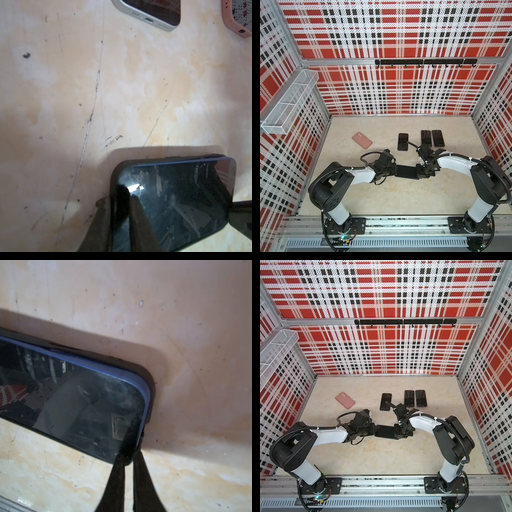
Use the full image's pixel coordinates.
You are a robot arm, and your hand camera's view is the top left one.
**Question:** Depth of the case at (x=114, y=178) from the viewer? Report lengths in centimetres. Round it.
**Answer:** About 10 centimeters.

